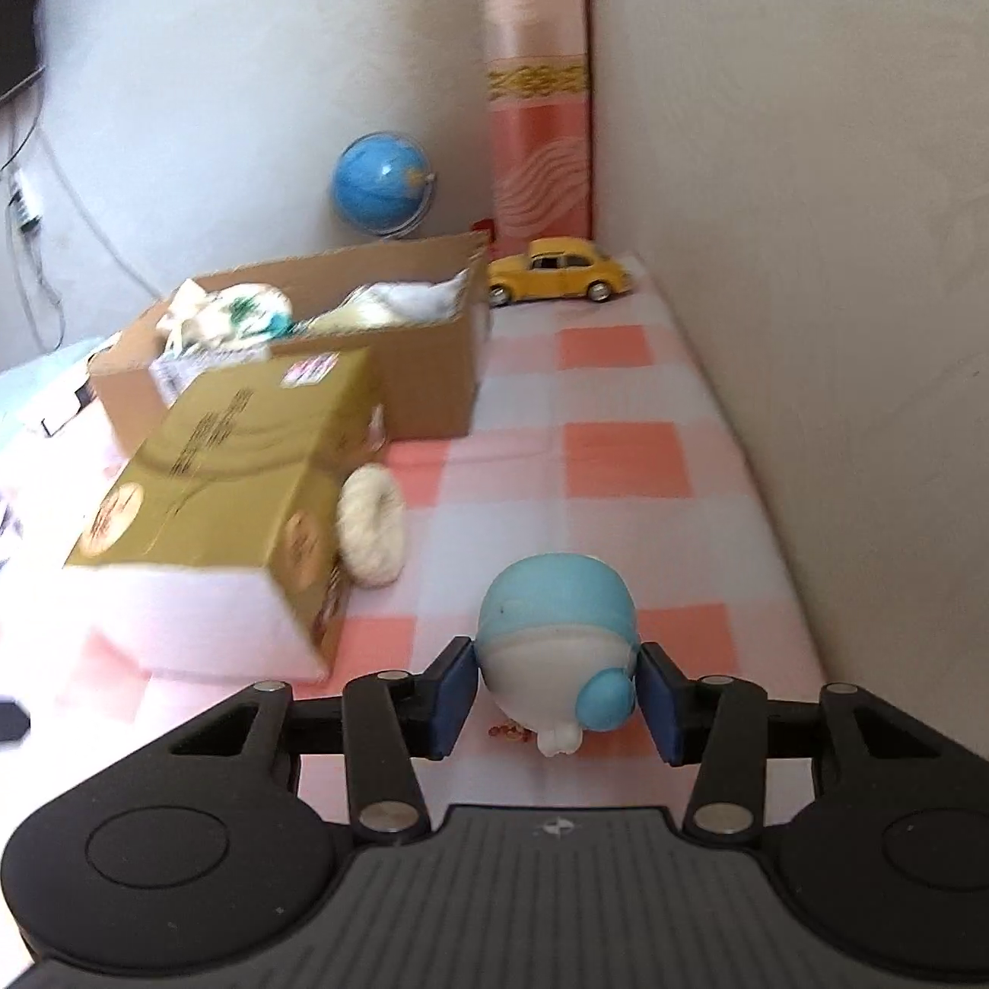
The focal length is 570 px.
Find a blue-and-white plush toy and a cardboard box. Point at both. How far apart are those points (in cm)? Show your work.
Blue-and-white plush toy: pixel (558, 640), depth ≈ 11.9 cm
Cardboard box: pixel (207, 561), depth ≈ 14.0 cm
Difference in the image plane ≈ 10.2 cm
Depth difference = 14.0 − 11.9 = 2.1 cm
Total distance = √(difference in the image plane² + depth difference²) = √(10.2² + 2.1²) = 10.4 cm
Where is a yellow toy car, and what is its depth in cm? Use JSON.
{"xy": [558, 265], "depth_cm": 38.7}
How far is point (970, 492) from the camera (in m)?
0.114
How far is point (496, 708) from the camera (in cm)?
17.1
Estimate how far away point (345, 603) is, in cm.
19.8
